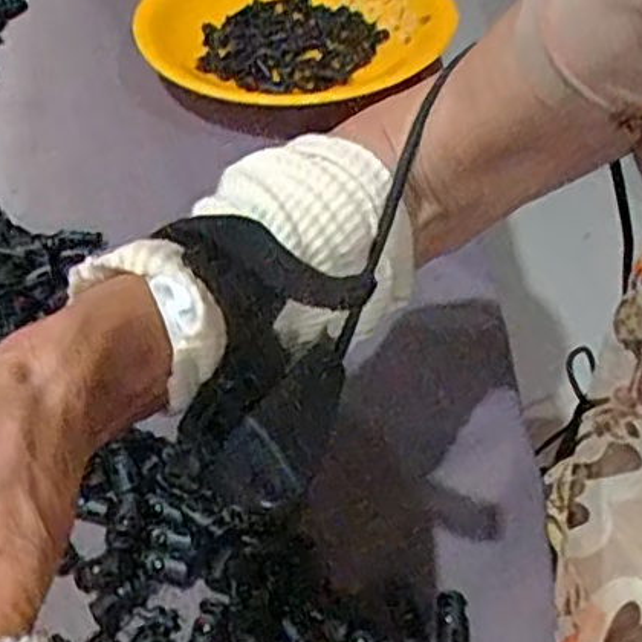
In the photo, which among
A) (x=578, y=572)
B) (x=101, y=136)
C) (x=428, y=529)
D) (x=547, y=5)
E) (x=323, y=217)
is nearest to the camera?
(x=547, y=5)

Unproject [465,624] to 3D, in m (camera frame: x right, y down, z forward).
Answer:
(0.062, 0.131, 0.376)

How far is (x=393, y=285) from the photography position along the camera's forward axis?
1.164ft

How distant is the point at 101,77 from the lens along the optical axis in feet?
2.267

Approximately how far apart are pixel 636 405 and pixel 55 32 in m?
0.608

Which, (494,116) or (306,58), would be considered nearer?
(494,116)

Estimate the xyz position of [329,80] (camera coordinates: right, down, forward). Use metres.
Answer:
(0.007, -0.187, 0.664)

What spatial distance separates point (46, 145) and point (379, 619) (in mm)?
431

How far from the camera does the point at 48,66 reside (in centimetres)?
70.6

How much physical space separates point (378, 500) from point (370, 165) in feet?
0.539

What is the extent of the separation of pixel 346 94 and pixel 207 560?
36.3 cm

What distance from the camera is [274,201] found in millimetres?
306

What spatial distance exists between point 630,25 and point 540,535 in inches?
9.38

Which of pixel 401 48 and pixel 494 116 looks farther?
pixel 401 48

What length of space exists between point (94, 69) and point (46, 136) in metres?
0.092

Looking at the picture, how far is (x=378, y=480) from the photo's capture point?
1.372 ft

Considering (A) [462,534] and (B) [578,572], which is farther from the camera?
(A) [462,534]

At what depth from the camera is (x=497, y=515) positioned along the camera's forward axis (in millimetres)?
414

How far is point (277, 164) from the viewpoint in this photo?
12.81 inches

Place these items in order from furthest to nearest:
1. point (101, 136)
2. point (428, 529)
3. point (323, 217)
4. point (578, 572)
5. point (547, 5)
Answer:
point (101, 136)
point (428, 529)
point (578, 572)
point (323, 217)
point (547, 5)

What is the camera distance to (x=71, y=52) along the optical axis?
716 millimetres

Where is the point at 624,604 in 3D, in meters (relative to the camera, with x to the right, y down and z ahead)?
(0.116, 0.108, 0.336)

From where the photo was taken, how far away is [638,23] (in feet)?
0.879
